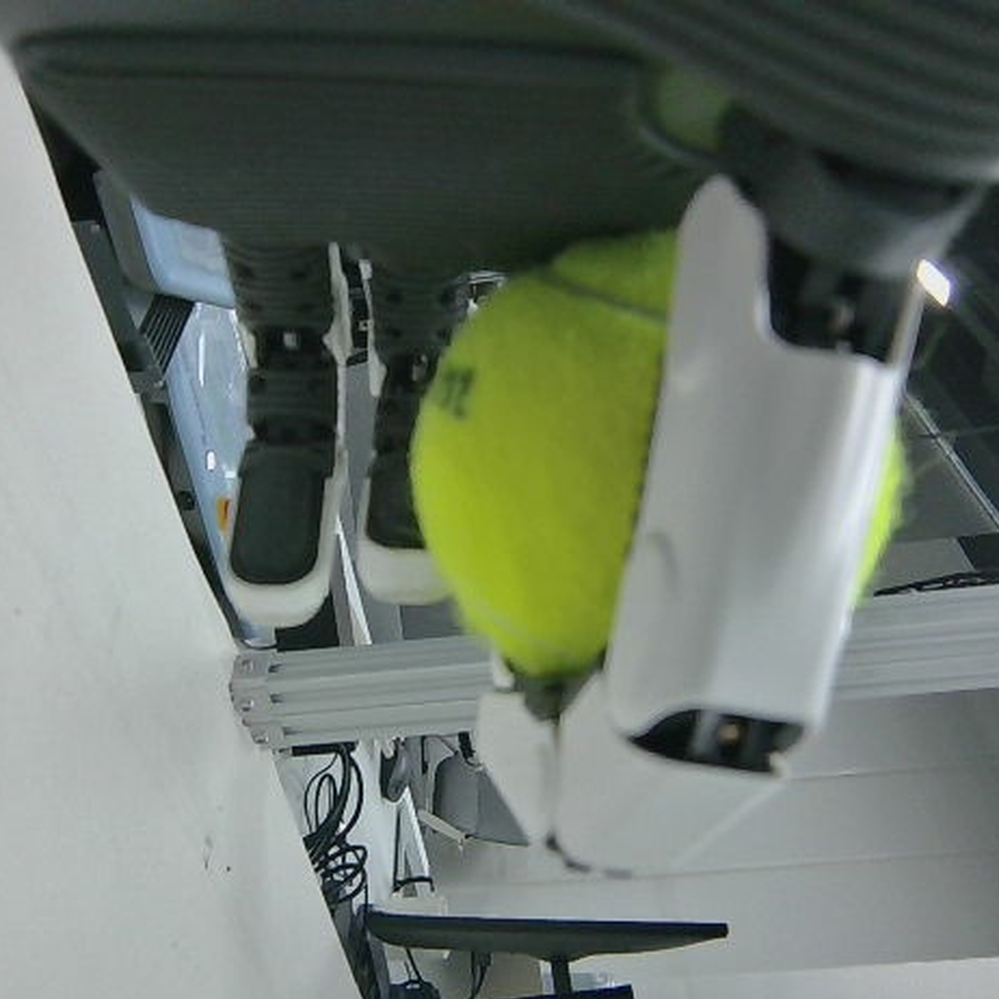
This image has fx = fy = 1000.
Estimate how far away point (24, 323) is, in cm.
46.8
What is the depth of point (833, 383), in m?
0.077
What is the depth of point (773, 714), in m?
0.085
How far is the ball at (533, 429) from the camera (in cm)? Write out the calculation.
True span: about 4.3 cm
Edges: (497, 652), (562, 251)
Apparent span = sqrt((562 - 497)^2 + (652 - 251)^2) = 406 px
Distance from the camera = focal length * true span / apparent span = 1000 * 4.3 / 406 = 10.6 cm
